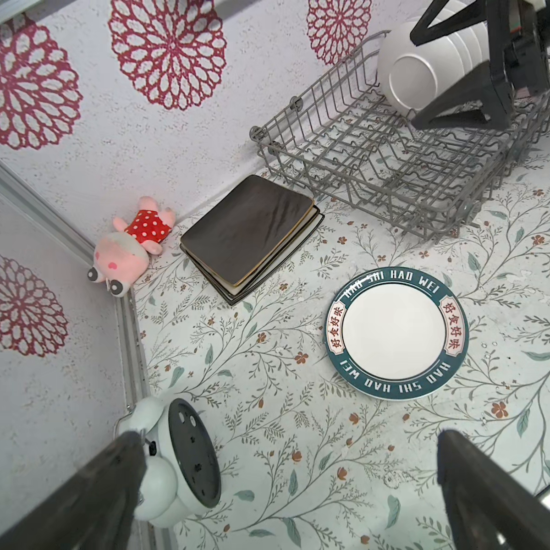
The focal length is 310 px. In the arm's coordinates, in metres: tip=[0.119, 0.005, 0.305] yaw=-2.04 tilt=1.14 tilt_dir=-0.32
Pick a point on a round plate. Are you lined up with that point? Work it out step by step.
Round plate: at (398, 331)
Going straight down, the gripper lands at: (380, 501)
Offset right in the picture: about 0.054 m
Offset up in the picture: about 0.174 m
Picture right, in the arm's axes = (cos(yaw), sin(yaw)) = (cos(-2.04), sin(-2.04)) = (-0.452, -0.892)
Picture up, in the arm's axes = (-sin(yaw), cos(yaw)) = (0.892, -0.452)
Move = offset right * picture right + offset up * picture up = 0.054 * (-0.452, -0.892) + 0.174 * (0.892, -0.452) = (0.131, -0.127) m
New position = tip + move = (0.119, 0.005) + (0.131, -0.127) = (0.250, -0.122) m
Distance to move = sqrt(0.131^2 + (-0.127)^2) = 0.182 m
Lined up (within 0.02 m)? 0.182 >= 0.02, so no
